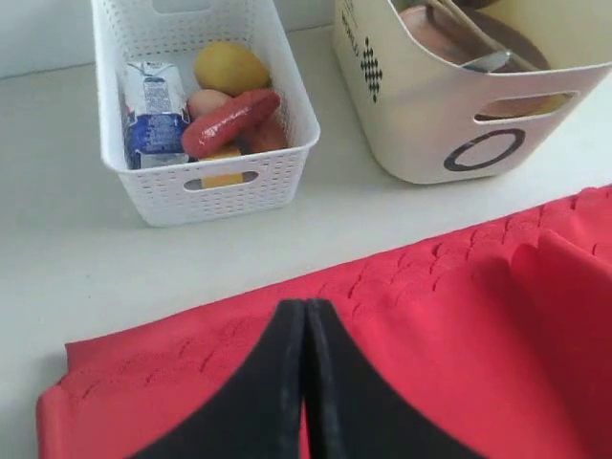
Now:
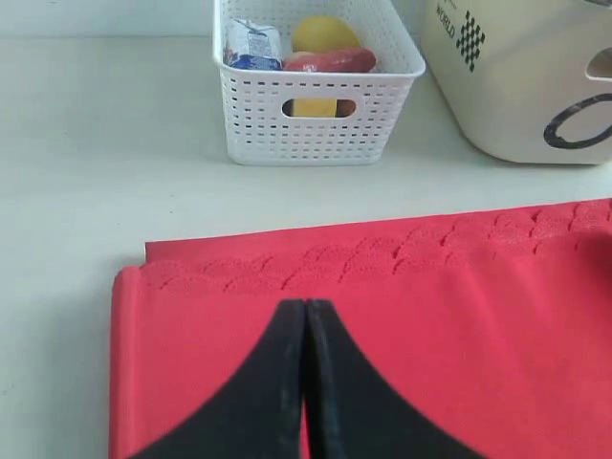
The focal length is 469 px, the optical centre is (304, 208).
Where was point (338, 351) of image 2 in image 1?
on the gripper
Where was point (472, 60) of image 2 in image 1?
[374, 92]
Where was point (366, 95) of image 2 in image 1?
[266, 164]
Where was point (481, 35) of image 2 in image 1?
[379, 71]
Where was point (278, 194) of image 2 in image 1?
[195, 257]
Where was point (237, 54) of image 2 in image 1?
[134, 114]
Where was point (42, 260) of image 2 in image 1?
out of view
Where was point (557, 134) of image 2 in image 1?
[457, 162]
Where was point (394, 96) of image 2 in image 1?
[294, 160]
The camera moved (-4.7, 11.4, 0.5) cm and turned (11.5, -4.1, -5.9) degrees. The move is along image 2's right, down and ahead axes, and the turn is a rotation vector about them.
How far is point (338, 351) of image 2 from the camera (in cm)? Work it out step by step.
Match in image 1: it moves with the camera, so can't triangulate
Depth ≈ 8.9 cm
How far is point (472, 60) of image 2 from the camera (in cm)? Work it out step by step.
Match in image 1: (374, 92)
Lens distortion: small
Without the rotation = (374, 92) rotated by (-11.5, 4.1, 5.9) degrees = (413, 197)
Disparity in y = 197 − 60 = 137 px
Pixels from centre = 197 − 208 = -11 px
Depth = (focal length × move down − pixels from centre × move ahead) ÷ disparity = (469 × 11.4 − (-11) × 0.5) ÷ 137 = (5346.6 − (-5.5)) ÷ 137 = 5352.1 ÷ 137 = 39.1 cm
